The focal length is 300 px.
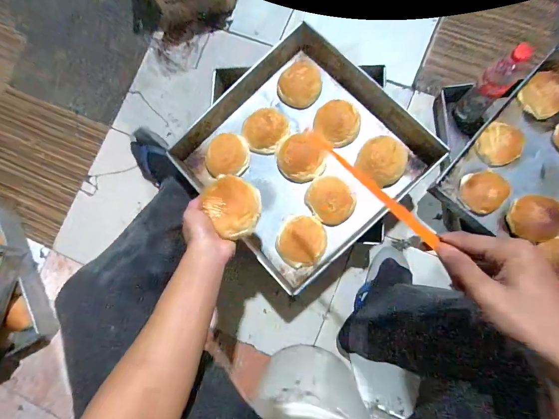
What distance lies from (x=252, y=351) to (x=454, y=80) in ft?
2.945

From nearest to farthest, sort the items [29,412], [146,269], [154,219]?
[146,269], [154,219], [29,412]

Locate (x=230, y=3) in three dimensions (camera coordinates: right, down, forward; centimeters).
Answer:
(-15.1, -63.3, 91.9)

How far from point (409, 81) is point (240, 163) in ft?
1.765

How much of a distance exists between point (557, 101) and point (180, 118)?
3.151 ft

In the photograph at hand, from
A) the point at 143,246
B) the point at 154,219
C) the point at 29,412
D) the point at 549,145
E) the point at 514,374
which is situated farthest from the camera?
the point at 29,412

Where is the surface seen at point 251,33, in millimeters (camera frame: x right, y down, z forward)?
(-85, -533, 903)

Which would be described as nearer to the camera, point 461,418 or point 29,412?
point 461,418

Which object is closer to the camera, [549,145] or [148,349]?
[148,349]

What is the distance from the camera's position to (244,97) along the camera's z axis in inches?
27.54

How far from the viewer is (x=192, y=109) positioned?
910 millimetres

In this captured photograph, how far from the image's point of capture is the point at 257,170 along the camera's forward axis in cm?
69.8

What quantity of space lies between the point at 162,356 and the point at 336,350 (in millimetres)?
541

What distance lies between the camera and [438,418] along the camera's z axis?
14.79 inches

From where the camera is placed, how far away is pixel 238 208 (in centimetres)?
44.6

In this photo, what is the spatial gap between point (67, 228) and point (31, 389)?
19.05 inches

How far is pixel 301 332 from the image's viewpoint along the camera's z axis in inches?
30.83

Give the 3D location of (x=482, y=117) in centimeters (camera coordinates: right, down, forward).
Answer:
(48.9, -22.1, 72.1)

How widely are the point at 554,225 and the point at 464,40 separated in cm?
49.8

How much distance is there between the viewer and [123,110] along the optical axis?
941 millimetres

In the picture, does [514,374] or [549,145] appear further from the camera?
[549,145]

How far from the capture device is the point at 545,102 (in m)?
0.691

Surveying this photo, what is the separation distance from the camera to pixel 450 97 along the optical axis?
29.80 inches
